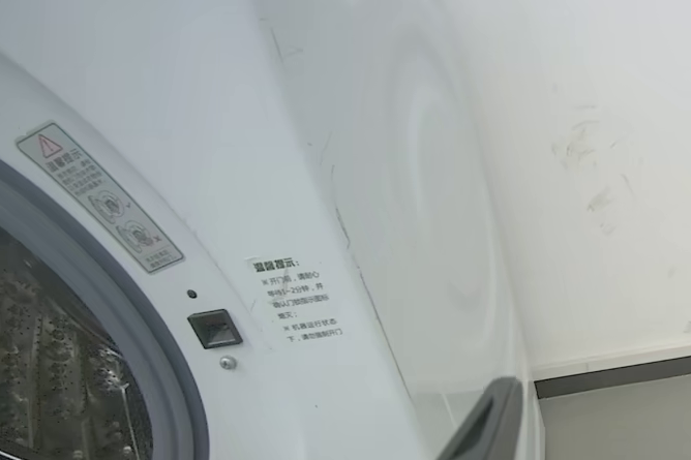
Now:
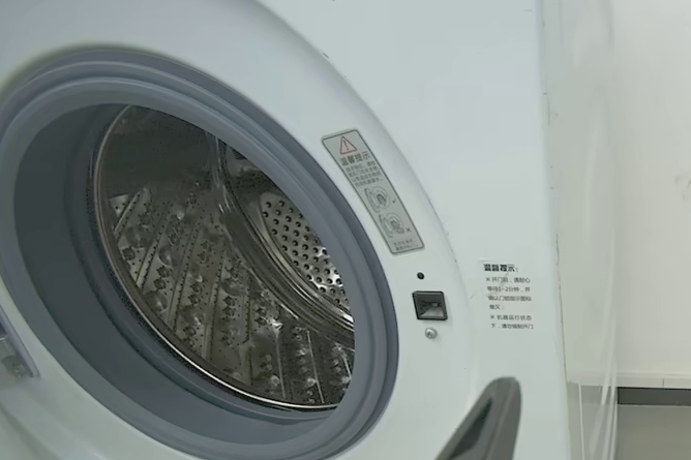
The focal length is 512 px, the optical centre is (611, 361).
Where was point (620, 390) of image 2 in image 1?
[538, 383]
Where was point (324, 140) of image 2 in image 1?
[19, 143]
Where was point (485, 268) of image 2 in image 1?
[257, 268]
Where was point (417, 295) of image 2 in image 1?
[195, 318]
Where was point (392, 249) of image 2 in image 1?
[146, 267]
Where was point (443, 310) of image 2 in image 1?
[233, 332]
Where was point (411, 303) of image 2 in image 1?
[190, 330]
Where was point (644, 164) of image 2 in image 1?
[514, 138]
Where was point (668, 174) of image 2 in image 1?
[542, 144]
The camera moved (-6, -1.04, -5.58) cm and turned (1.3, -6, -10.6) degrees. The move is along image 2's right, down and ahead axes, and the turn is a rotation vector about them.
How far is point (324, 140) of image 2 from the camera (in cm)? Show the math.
Match in image 1: (19, 143)
Lens distortion: too large to triangulate
Depth ≈ 32.3 cm
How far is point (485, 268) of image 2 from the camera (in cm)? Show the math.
Match in image 1: (257, 268)
Lens distortion: small
Corrected for the turn = (257, 268) rotated by (-1.3, 6, 10.6) degrees = (352, 231)
Disparity in x = 352 - 485 = -133 px
Pixels from centre = 352 - 611 = -259 px
Depth = (focal length × move right - pixels from centre × move ahead) / disparity = (512 × (-6) - (-259) × (-5.58)) / (-133) = (-3072 - 1445.22) / (-133) = -4517.22 / (-133) = 34.0 cm
